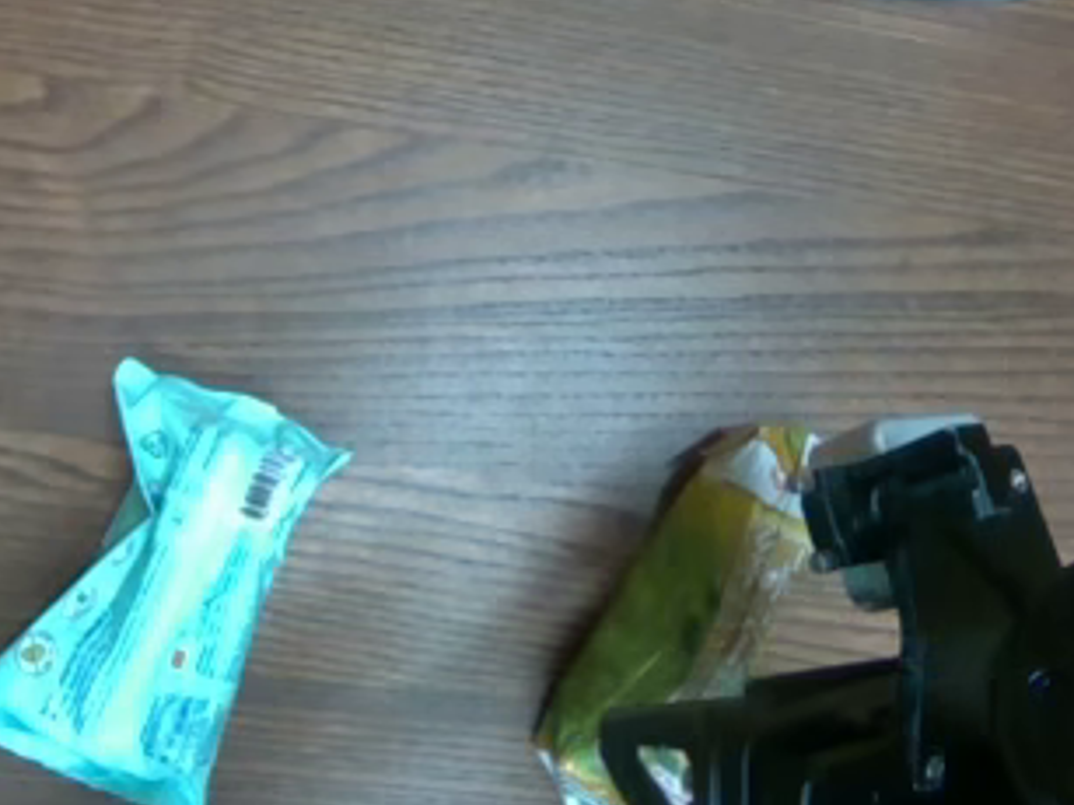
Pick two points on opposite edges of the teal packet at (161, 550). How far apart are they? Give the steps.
Real size: about 12.2 cm
Edges: (69, 774), (227, 393)
Size in the image = sqrt((227 - 69)^2 + (774 - 393)^2) = 412 px
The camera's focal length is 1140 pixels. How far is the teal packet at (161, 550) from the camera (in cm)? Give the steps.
Depth = focal length * real size / size in the image = 1140 * 12.2 / 412 = 33.8 cm
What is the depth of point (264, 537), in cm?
35.4
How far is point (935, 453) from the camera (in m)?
0.253
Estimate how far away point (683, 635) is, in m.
0.366
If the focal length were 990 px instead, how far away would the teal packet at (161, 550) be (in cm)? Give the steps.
Depth = focal length * real size / size in the image = 990 * 12.2 / 412 = 29.3 cm
